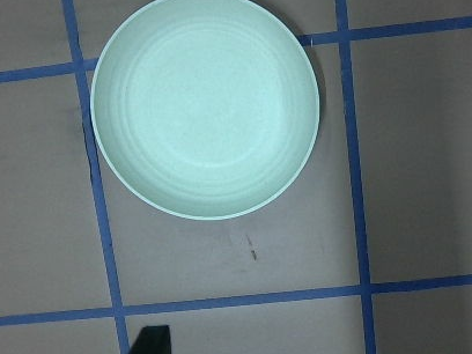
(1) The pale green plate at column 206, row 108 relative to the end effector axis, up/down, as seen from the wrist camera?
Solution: Up: 5.5 centimetres.
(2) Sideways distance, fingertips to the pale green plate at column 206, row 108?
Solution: Left: 8.9 centimetres.
